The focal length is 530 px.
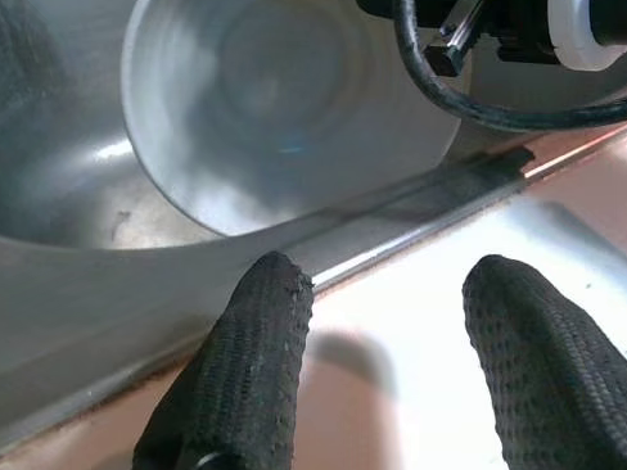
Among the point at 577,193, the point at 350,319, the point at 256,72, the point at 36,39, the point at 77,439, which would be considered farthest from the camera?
the point at 36,39

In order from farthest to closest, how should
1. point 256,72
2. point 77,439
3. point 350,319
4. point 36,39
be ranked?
point 36,39 → point 256,72 → point 350,319 → point 77,439

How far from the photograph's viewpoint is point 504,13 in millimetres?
178

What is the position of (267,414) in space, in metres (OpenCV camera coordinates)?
(-0.006, 0.023, 0.064)

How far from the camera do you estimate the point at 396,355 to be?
0.470 feet

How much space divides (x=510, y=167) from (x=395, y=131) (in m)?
0.07

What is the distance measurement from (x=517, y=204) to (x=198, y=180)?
152mm

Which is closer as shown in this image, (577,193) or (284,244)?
(284,244)

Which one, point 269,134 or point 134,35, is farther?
point 269,134

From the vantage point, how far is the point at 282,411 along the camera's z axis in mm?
69

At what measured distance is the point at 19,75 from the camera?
1.325ft

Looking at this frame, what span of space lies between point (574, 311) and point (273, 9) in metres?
0.22

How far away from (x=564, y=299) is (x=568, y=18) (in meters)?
0.12

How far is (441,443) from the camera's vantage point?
0.13 metres

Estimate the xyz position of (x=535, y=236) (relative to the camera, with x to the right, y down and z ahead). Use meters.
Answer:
(0.081, 0.001, 0.185)

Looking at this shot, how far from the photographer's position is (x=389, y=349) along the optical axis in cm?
14.4

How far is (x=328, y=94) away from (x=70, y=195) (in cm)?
27.3

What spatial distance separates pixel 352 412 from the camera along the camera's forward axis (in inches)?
5.12

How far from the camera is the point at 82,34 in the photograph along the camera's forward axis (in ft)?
1.40

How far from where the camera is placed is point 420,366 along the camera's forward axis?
0.14 m

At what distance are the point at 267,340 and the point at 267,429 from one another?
13 millimetres

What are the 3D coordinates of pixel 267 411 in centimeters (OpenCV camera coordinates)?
(-0.6, 2.2, 6.4)
